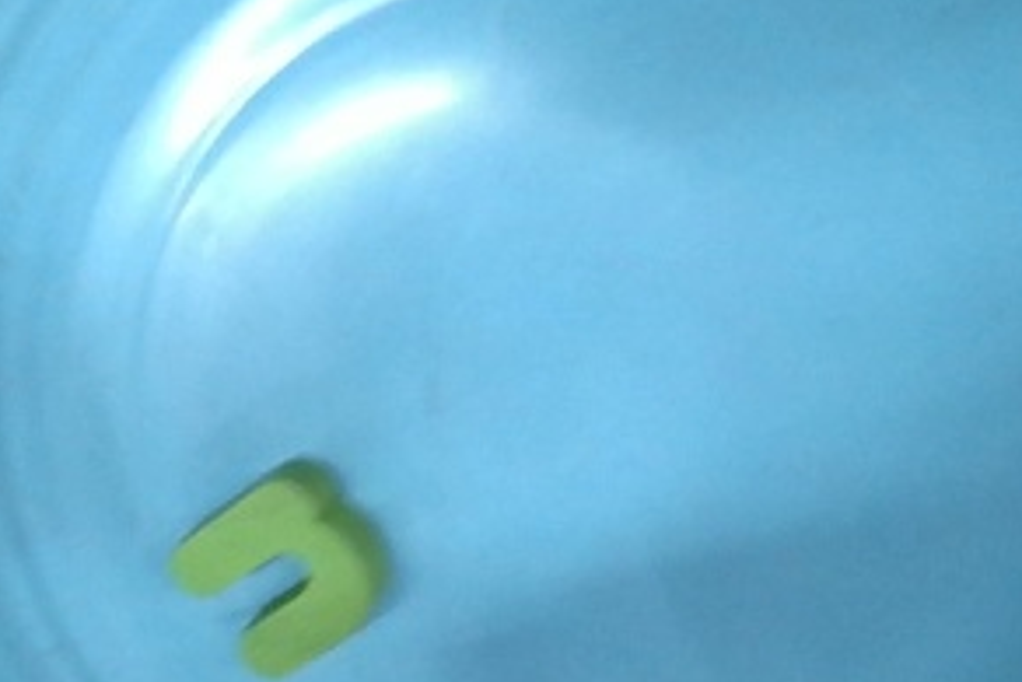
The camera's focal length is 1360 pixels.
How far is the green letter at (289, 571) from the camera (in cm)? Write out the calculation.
Real size ~ 2.3 cm
Edges: (233, 500), (344, 640)
Size in pixels = sqrt((344 - 233)**2 + (640 - 500)**2) = 179 px
Distance = focal length * real size / size in pixels = 1360 * 2.3 / 179 = 17.5 cm
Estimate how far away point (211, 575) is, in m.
0.177
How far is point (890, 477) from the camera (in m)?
0.168
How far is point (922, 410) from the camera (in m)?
0.165
